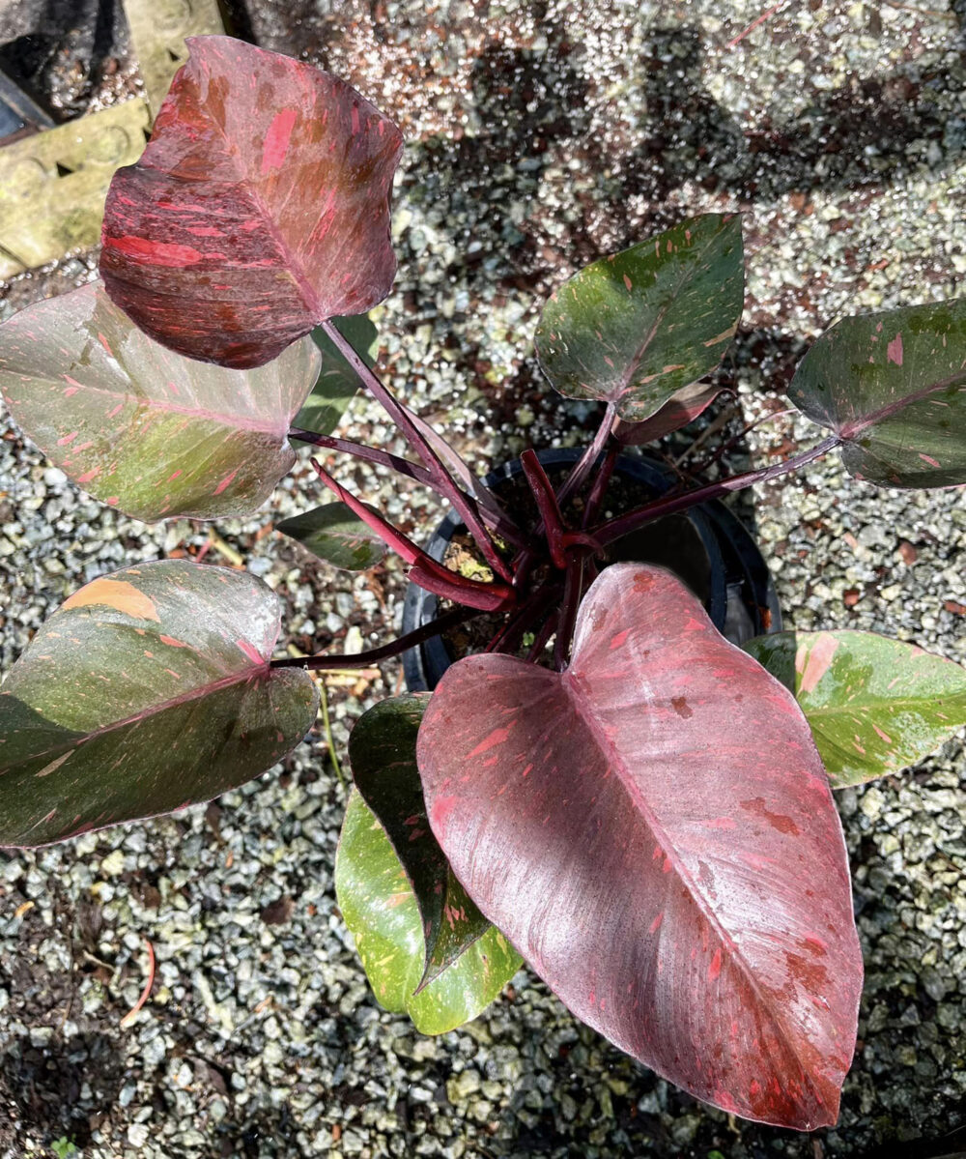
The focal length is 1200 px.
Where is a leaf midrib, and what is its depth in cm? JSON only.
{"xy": [682, 869], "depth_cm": 40.5}
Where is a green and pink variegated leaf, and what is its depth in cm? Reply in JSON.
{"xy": [658, 848], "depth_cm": 41.0}
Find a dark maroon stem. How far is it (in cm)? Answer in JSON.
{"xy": [422, 449], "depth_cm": 57.8}
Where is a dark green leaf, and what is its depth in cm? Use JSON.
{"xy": [411, 827], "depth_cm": 47.0}
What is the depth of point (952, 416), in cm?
51.1
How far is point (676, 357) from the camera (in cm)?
55.7
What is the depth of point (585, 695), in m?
0.442
